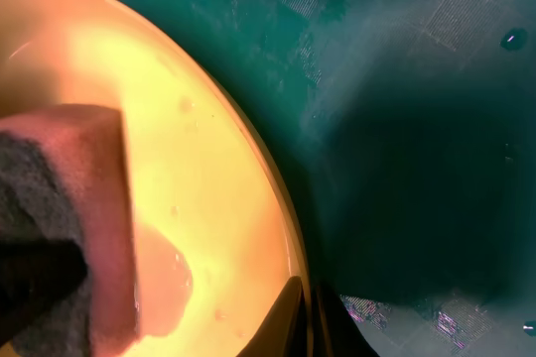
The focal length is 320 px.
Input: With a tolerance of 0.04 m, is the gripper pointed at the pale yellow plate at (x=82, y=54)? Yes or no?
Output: no
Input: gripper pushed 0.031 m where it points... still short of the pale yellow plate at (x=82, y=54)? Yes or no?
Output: yes
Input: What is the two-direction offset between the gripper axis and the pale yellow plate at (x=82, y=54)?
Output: left by 0.079 m, then up by 0.064 m
